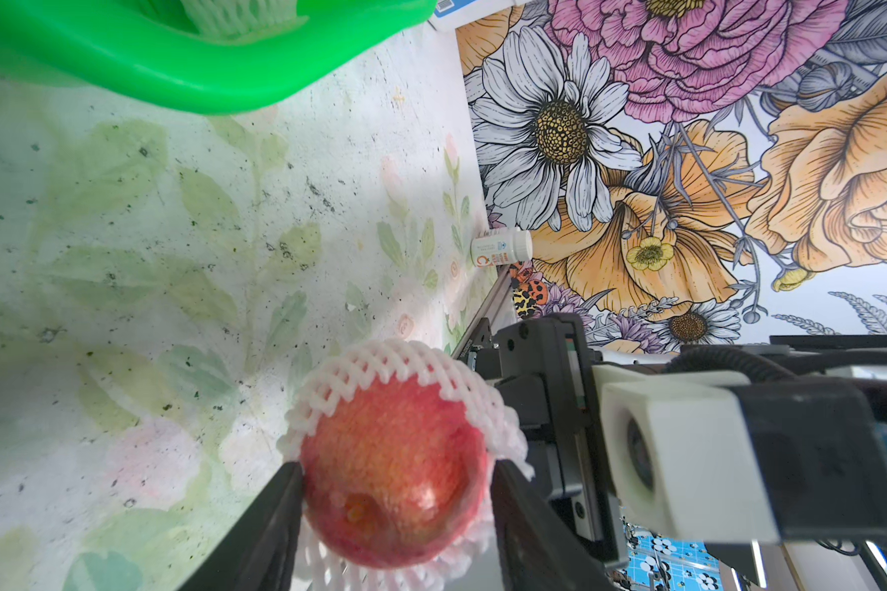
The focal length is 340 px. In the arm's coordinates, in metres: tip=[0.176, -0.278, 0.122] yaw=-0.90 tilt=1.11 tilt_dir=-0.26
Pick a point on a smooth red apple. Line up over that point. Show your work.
Smooth red apple: at (394, 459)
Spot straight below the gripper: (402, 482)
Gap right in the image ≈ -0.009 m
Gap up in the image ≈ 0.010 m
Image right, in the arm's axes = (cos(yaw), sin(yaw)) = (cos(-0.90), sin(-0.90)) = (0.622, -0.783)
Image up, in the arm's axes = (-sin(yaw), cos(yaw)) = (0.783, 0.622)
Move = gap right × image right + gap up × image up = -0.009 × (0.622, -0.783) + 0.010 × (0.783, 0.622) = (0.002, 0.013) m
Goal = tip + move = (0.176, -0.278) + (0.002, 0.013) = (0.178, -0.265) m
Distance to move = √(0.002² + 0.013²) = 0.013 m
Lined up before the move (within 0.02 m)? 0.013 < 0.02, so yes
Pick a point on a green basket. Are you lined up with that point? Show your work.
Green basket: at (132, 46)
Spot straight below the gripper: (402, 482)
Gap right in the image ≈ -0.060 m
Gap up in the image ≈ 0.092 m
Image right, in the arm's axes = (cos(yaw), sin(yaw)) = (cos(-0.90), sin(-0.90)) = (0.622, -0.783)
Image up, in the arm's axes = (-sin(yaw), cos(yaw)) = (0.783, 0.622)
Move = gap right × image right + gap up × image up = -0.060 × (0.622, -0.783) + 0.092 × (0.783, 0.622) = (0.035, 0.104) m
Goal = tip + move = (0.176, -0.278) + (0.035, 0.104) = (0.211, -0.174) m
Distance to move = √(0.035² + 0.104²) = 0.110 m
Lined up (within 0.02 m)? 0.110 ≥ 0.02, so no
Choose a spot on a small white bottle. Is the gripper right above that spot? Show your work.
Small white bottle: at (504, 245)
Spot straight below the gripper: (402, 482)
Gap right in the image ≈ 0.397 m
Gap up in the image ≈ 0.147 m
Image right, in the arm's axes = (cos(yaw), sin(yaw)) = (cos(-0.90), sin(-0.90)) = (0.622, -0.783)
Image up, in the arm's axes = (-sin(yaw), cos(yaw)) = (0.783, 0.622)
Move = gap right × image right + gap up × image up = 0.397 × (0.622, -0.783) + 0.147 × (0.783, 0.622) = (0.362, -0.219) m
Goal = tip + move = (0.176, -0.278) + (0.362, -0.219) = (0.538, -0.497) m
Distance to move = √(0.362² + (-0.219)²) = 0.423 m
Lined up (within 0.02 m)? 0.423 ≥ 0.02, so no
